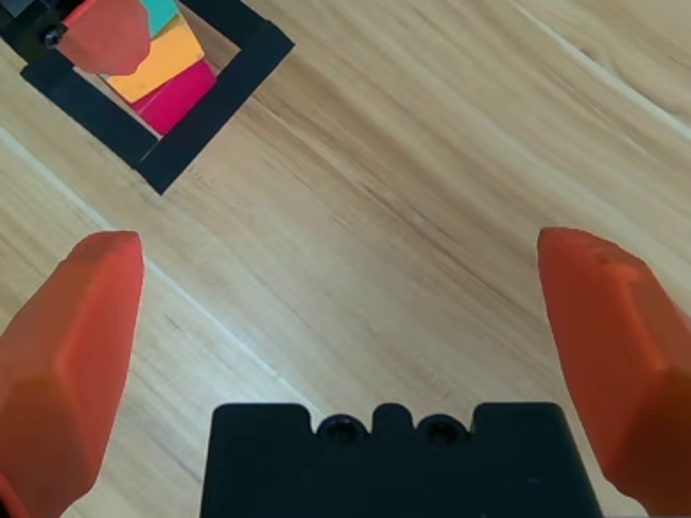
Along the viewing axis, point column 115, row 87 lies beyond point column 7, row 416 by 18 centimeters.
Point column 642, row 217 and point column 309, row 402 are 18 centimeters apart.
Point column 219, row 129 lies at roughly 34 centimeters from the camera.
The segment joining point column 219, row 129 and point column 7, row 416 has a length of 27 centimeters.
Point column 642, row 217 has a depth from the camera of 33 centimeters.
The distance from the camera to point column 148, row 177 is 34 centimeters.
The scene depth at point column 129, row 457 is 33 centimeters.
